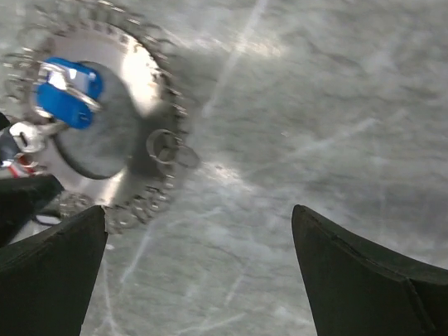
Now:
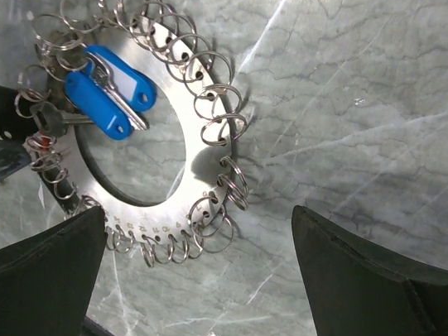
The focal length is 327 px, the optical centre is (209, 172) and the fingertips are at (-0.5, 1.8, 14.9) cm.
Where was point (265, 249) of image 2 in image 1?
[234, 254]
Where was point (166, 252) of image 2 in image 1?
[153, 270]
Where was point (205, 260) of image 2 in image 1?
[187, 272]
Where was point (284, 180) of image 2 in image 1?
[242, 195]
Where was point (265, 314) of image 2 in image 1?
[240, 313]
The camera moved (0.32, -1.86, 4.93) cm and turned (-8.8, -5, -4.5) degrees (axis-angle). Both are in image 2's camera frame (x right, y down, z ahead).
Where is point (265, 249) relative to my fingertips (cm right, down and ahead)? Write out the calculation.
Same point in image 1: (234, 254)
Lens distortion: small
With the camera's turn undone = (234, 254) rotated by (8.8, 5, 4.5) degrees = (257, 206)
Disparity in y = 206 - 249 = -43 px
Pixels from centre = 206 - 172 = 34 px
Depth = (focal length × move down - pixels from centre × move ahead) / disparity = (327 × (-1.86) - 34 × 4.93) / (-43) = (-608.22 - 167.62) / (-43) = -775.84 / (-43) = 18.0 cm
Right of the camera = (x - centre x) × depth / focal length = (265 - 209) × 18.0 / 327 = 3.1 cm
Down from the camera = (y - centre y) × depth / focal length = (249 - 172) × 18.0 / 327 = 4.2 cm
From the fingertips = (right, down, depth) - fingertips = (3.1, 4.2, 18.0) - (-0.5, 1.8, 14.9) = (3.6, 2.4, 3.1) cm
Between the fingers? no
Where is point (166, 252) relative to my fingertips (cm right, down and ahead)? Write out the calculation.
Same point in image 1: (153, 270)
Lens distortion: small
With the camera's turn undone = (153, 270) rotated by (8.8, 5, 4.5) degrees = (178, 213)
Disparity in y = 213 - 252 = -39 px
Pixels from centre = 213 - 172 = 41 px
Depth = (focal length × move down - pixels from centre × move ahead) / disparity = (327 × (-1.86) - 41 × 4.93) / (-39) = (-608.22 - 202.13) / (-39) = -810.35 / (-39) = 20.8 cm
Right of the camera = (x - centre x) × depth / focal length = (166 - 209) × 20.8 / 327 = -2.7 cm
Down from the camera = (y - centre y) × depth / focal length = (252 - 172) × 20.8 / 327 = 5.1 cm
From the fingertips = (right, down, depth) - fingertips = (-2.7, 5.1, 20.8) - (-0.5, 1.8, 14.9) = (-2.2, 3.3, 5.9) cm
Between the fingers? no
